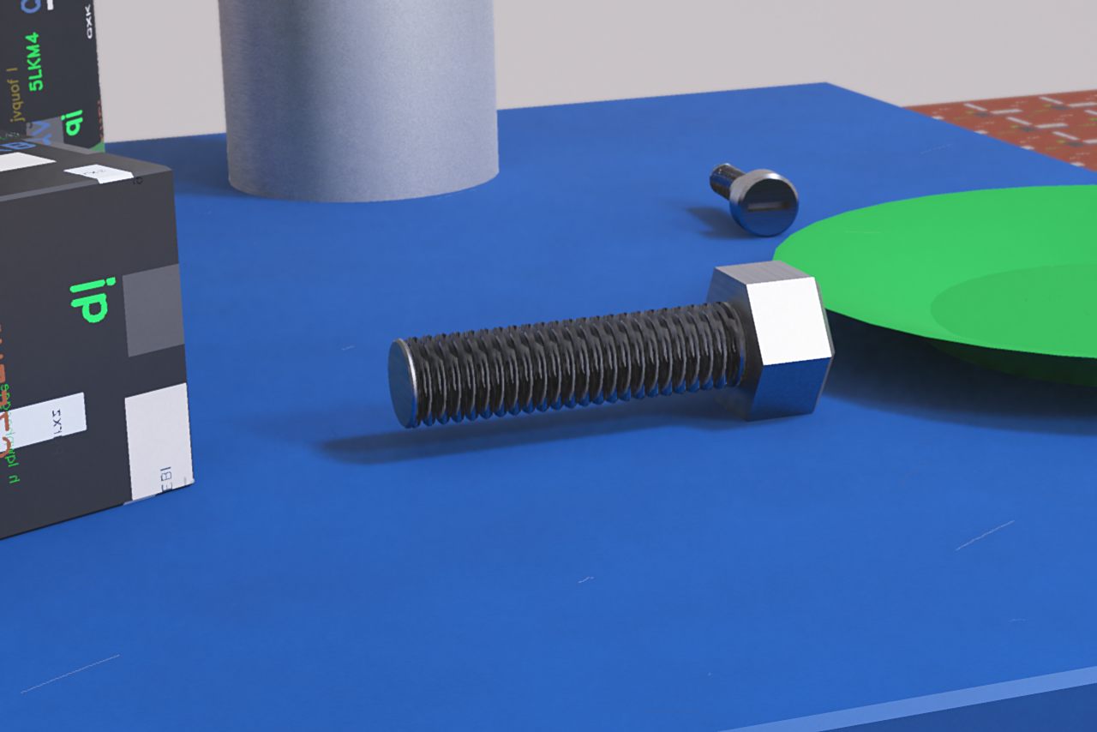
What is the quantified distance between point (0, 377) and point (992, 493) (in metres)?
0.196

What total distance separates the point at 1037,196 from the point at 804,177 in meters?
0.125

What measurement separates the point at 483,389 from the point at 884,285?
0.142 metres

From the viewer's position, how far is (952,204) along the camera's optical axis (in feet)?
2.193

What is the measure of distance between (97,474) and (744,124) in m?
0.445

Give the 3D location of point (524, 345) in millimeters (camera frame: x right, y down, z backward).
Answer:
(-5, -4, -514)

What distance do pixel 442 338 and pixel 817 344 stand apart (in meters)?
0.082

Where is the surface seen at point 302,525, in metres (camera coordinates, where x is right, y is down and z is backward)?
(-0.048, 0.031, -0.474)

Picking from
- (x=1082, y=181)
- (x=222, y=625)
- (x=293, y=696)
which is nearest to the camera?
(x=293, y=696)

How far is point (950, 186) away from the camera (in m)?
0.768

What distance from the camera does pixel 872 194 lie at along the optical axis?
0.759m

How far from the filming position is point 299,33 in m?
0.755

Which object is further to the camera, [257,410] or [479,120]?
[479,120]

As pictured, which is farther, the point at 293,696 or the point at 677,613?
the point at 677,613

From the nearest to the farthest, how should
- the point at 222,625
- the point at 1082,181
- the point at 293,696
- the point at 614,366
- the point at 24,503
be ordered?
the point at 293,696, the point at 222,625, the point at 24,503, the point at 614,366, the point at 1082,181

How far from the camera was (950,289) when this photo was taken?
2.050 ft

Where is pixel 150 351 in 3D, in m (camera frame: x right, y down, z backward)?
(-0.080, -0.003, -0.485)

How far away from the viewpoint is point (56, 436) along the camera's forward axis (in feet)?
1.554

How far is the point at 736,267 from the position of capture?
0.539 metres

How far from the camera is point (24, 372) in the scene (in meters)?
0.466

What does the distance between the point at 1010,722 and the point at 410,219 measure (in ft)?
1.250

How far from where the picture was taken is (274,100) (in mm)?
765
